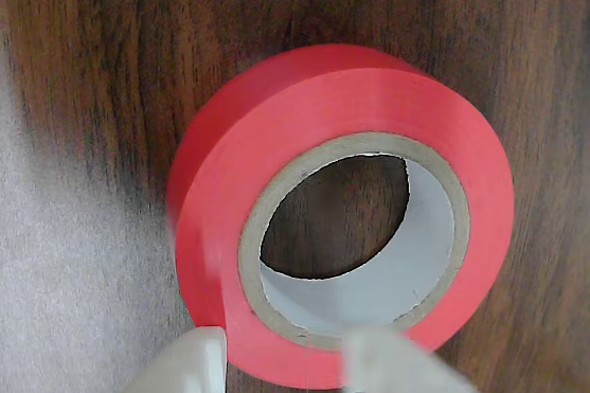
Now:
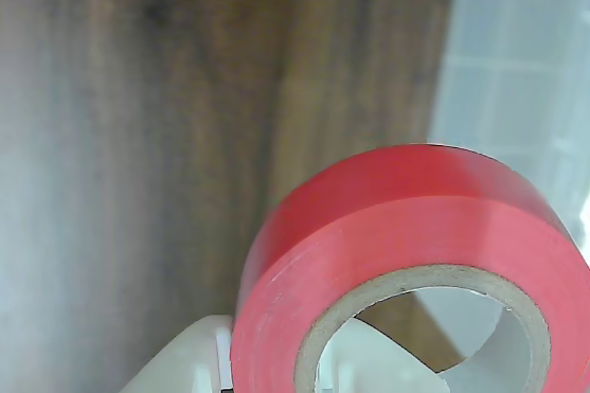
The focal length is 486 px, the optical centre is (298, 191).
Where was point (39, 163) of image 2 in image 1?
[84, 276]
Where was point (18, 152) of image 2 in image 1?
[45, 257]
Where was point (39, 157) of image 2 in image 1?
[83, 266]
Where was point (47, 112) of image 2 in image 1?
[88, 193]
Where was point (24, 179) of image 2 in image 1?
[61, 299]
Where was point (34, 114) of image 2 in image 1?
[65, 197]
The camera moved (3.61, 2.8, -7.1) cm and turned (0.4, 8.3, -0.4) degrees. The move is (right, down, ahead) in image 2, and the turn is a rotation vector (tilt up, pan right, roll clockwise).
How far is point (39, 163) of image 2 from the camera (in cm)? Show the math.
In image 1: (84, 276)
Lens distortion: too large to triangulate
Depth by eye: about 15.6 cm
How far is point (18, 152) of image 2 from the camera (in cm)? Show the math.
In image 1: (45, 257)
Lens distortion: too large to triangulate
Depth by eye: about 15.1 cm
